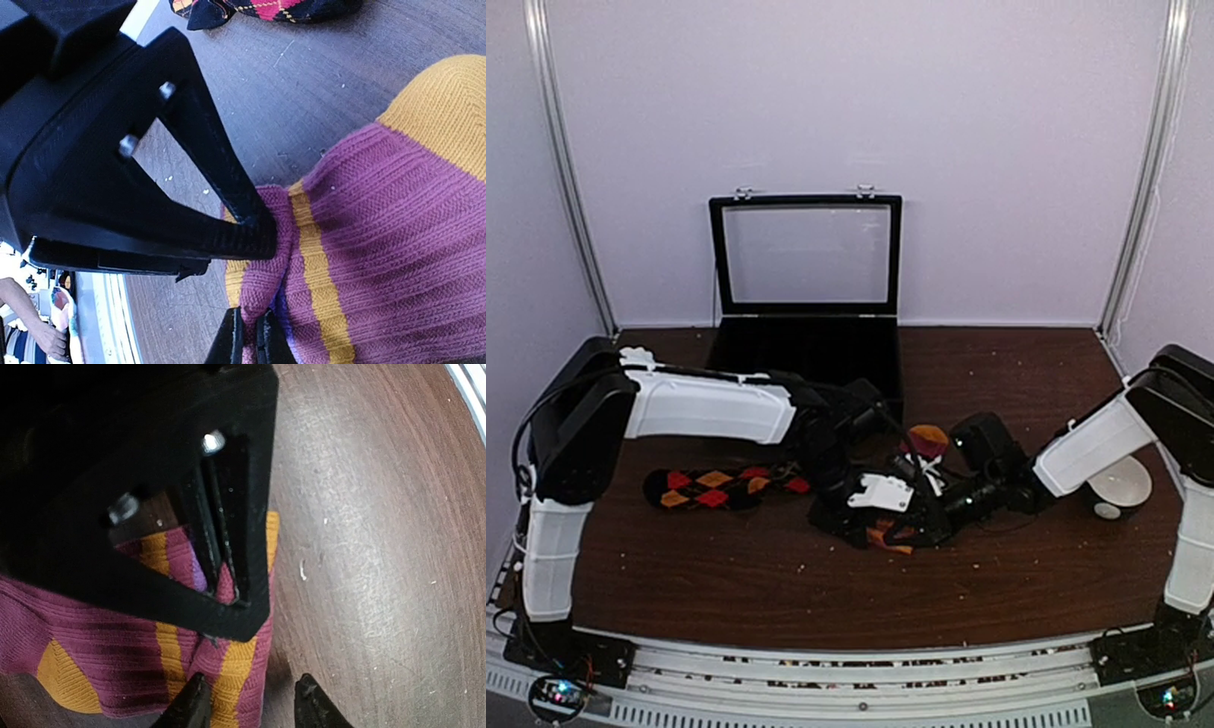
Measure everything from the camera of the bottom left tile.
Input: how far is it the striped sock near [99, 645] to pixel [117, 683]
(Unit: cm)
Output: 1.8 cm
Input: Less than 4 cm between the lens and the striped sock near [99, 645]?
Output: No
Input: Along the viewing direction, how far away is pixel [117, 683] in cm?
Output: 9.1 cm
Input: What's the distance from my viewpoint to pixel [449, 578] in cm?
Output: 10.0 cm
